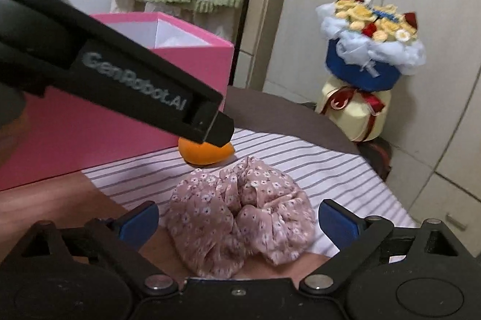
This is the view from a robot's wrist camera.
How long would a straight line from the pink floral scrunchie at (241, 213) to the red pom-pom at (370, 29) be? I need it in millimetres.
Roughly 510 mm in a straight line.
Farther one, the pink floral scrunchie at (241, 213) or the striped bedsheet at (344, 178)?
It would be the striped bedsheet.
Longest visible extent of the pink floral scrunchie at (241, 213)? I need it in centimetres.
Somewhere around 10.6 cm.
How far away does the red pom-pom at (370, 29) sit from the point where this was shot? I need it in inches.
I'd say 19.4 in.
